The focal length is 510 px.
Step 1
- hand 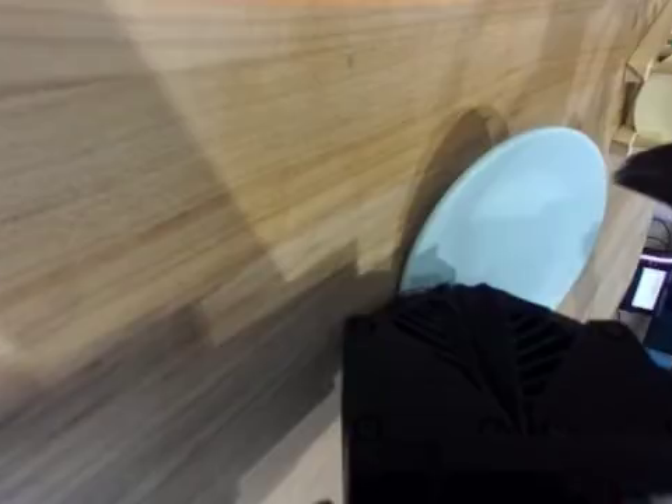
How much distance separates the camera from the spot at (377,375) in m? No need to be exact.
0.14
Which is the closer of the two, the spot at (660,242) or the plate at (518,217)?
plate at (518,217)
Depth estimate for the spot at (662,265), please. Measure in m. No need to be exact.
2.30
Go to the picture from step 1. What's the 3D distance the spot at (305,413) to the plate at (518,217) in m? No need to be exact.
0.11
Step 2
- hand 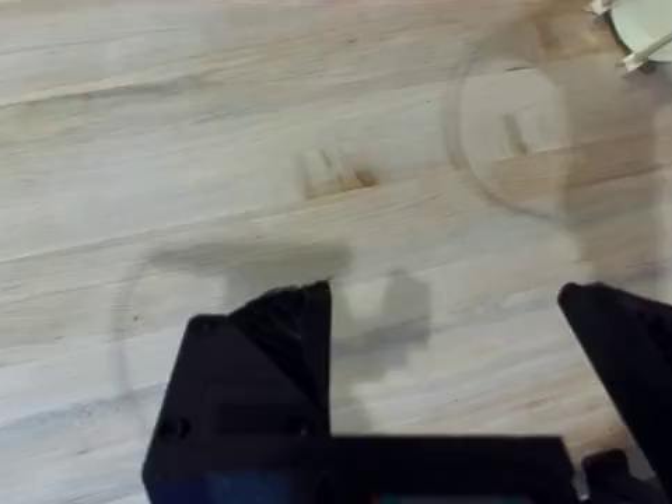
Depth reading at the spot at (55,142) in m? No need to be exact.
0.46
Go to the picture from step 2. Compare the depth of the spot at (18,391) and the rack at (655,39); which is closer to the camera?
spot at (18,391)
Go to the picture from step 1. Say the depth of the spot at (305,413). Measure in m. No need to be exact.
0.17
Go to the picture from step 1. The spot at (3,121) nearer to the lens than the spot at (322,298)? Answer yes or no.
yes
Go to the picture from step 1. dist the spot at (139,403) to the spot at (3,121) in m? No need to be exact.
0.06
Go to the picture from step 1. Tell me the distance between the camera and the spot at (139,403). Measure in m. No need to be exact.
0.11
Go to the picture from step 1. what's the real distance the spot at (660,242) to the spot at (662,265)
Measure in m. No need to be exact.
0.11
